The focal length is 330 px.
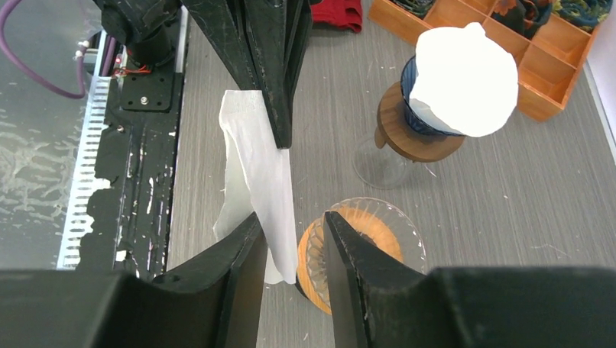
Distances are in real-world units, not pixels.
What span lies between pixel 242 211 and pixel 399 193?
385 millimetres

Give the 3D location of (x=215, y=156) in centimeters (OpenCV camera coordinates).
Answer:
(-13.1, -2.6, 46.9)

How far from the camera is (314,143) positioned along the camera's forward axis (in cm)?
49.5

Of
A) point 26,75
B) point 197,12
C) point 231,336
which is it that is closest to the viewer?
point 231,336

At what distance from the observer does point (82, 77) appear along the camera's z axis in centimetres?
47.7

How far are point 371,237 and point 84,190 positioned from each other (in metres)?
0.377

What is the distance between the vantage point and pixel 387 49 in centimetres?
56.9

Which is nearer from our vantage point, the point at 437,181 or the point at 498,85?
the point at 498,85

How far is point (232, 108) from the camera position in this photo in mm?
128

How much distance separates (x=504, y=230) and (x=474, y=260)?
0.232ft

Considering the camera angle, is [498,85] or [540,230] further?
[540,230]

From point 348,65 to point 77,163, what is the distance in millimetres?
427

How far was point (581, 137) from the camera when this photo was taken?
564 millimetres

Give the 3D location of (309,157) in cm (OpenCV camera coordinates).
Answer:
(0.1, -2.4, 48.7)

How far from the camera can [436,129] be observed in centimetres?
29.8

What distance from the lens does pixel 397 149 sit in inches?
13.91

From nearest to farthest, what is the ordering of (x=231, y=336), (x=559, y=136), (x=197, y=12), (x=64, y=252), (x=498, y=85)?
(x=231, y=336) → (x=197, y=12) → (x=498, y=85) → (x=64, y=252) → (x=559, y=136)

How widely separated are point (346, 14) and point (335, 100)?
5.86 inches

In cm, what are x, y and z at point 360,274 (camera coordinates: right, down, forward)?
(1.2, 2.3, 7.7)

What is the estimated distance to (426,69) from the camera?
285 mm

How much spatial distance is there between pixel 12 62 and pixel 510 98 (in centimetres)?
64.2

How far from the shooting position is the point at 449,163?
1.691ft
